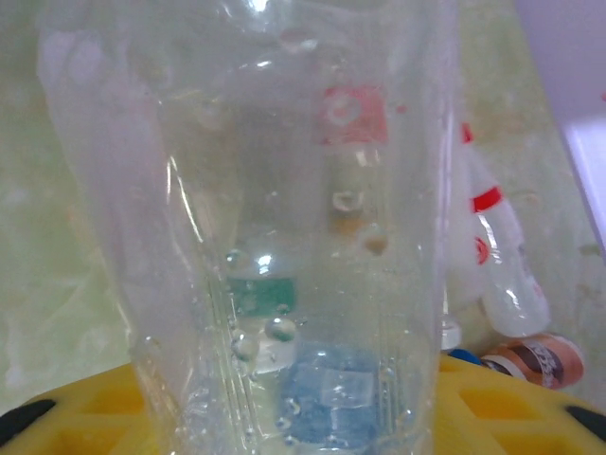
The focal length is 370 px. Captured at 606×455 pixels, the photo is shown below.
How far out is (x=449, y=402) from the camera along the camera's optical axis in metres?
0.066

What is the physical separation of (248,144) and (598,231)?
64.6 centimetres

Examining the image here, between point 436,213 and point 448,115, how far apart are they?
0.101 meters

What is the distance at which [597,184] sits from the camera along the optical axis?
0.546 meters

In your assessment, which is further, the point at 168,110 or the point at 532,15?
the point at 532,15

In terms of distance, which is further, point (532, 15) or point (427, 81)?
point (532, 15)

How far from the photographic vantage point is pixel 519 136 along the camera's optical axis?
43.6cm

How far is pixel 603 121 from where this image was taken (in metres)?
0.481

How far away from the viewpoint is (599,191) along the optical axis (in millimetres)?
552

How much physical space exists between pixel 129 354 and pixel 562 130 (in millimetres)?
593

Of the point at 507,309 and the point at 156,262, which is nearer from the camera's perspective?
the point at 156,262

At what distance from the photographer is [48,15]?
0.173 metres

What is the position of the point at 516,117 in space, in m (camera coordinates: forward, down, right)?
(0.433, -0.129, 0.251)

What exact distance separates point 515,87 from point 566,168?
0.169m

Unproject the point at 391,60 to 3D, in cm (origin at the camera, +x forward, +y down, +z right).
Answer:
(28.8, -13.0, 6.9)

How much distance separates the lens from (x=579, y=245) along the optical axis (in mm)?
548

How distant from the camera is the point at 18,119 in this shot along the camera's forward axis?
167 millimetres
